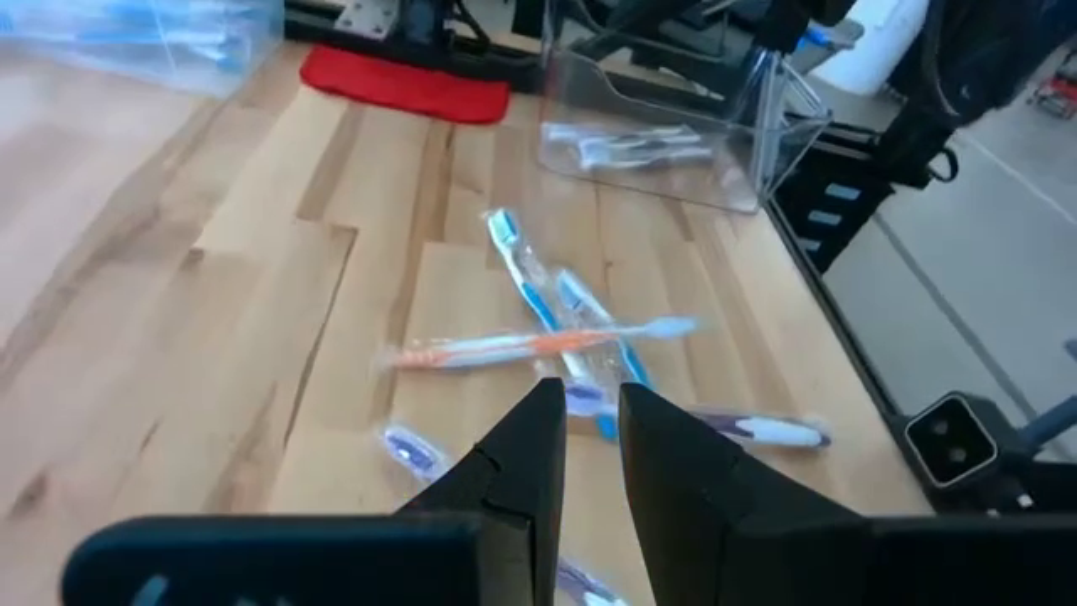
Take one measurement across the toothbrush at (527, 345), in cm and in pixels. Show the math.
Actual size ≈ 18.8 cm
Edge pixels: (391, 362), (695, 326)
Size in the image = √((695 − 391)² + (362 − 326)²) = 306 px
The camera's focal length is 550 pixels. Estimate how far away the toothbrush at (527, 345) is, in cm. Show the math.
Depth = focal length × actual size / size in the image = 550 × 18.8 / 306 = 33.8 cm
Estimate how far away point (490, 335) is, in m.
0.33
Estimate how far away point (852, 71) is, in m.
3.86
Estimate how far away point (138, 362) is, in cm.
26.0
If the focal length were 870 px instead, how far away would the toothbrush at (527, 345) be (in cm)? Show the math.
Depth = focal length × actual size / size in the image = 870 × 18.8 / 306 = 53.5 cm
